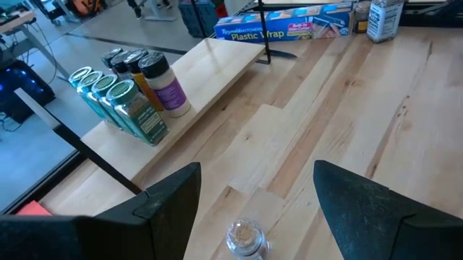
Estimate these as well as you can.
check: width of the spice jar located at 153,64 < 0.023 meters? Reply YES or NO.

NO

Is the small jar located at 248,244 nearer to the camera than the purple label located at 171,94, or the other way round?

the small jar

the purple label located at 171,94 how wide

around 0.042 meters

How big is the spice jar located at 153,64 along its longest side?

around 0.114 meters

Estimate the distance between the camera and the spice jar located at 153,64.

around 0.361 meters

